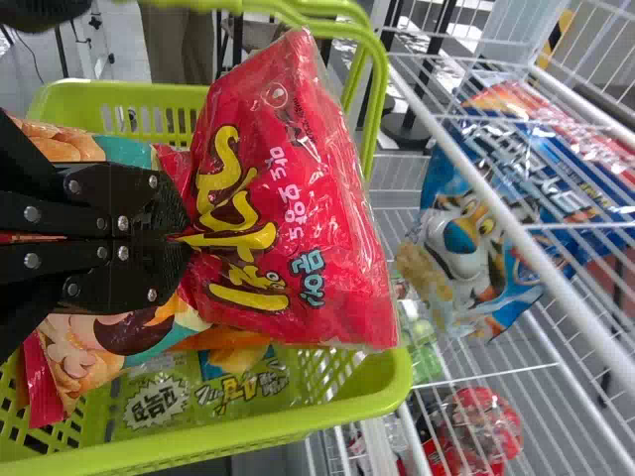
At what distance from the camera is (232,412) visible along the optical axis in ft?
1.166

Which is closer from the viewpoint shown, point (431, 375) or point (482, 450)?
point (482, 450)

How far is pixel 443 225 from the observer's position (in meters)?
0.527

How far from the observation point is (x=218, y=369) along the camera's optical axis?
1.211ft

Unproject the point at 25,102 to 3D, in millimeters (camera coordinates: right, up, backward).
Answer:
(-1421, 640, -1856)

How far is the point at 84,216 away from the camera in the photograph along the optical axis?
112 mm

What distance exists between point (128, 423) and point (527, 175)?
1.572 ft

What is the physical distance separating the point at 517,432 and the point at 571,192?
0.336m

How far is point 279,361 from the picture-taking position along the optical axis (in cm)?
38.9

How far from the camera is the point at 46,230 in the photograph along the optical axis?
0.100m

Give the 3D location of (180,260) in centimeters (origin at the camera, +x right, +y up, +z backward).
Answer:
(-6.0, -1.0, -16.5)

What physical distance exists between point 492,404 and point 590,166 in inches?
13.19

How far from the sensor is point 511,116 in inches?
19.35

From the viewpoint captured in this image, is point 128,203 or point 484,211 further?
point 484,211

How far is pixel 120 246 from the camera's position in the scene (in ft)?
0.425

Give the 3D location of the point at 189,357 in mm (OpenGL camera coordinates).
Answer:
(-126, -116, -370)

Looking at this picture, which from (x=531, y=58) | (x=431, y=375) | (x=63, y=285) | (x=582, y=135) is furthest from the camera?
(x=431, y=375)

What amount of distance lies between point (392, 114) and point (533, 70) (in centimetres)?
199.7

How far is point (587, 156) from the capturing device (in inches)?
17.22

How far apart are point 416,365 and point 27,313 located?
2.443 feet

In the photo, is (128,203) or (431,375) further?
(431,375)

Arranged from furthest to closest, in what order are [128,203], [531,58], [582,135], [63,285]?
[531,58] > [582,135] > [128,203] > [63,285]

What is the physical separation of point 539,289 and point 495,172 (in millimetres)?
147
